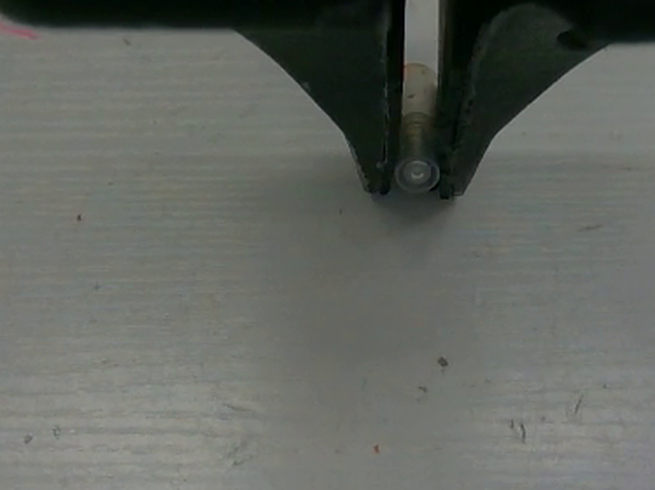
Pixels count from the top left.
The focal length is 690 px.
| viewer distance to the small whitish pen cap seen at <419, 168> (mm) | 128 |
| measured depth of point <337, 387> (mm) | 124 |
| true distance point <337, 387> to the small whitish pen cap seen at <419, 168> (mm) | 43 |
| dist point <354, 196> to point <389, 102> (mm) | 53 |
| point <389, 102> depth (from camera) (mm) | 97 |
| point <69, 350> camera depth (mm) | 130 |
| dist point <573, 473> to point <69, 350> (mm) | 95 |
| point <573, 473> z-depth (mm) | 114 |
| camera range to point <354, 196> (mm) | 148 |
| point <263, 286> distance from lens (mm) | 136 |
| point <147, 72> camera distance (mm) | 170 |
